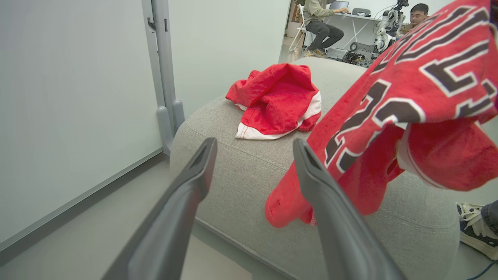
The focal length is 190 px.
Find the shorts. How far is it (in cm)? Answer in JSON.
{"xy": [278, 101], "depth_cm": 34.3}
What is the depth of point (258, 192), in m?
0.322
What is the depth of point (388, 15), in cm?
234.3
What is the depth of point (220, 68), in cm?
84.8
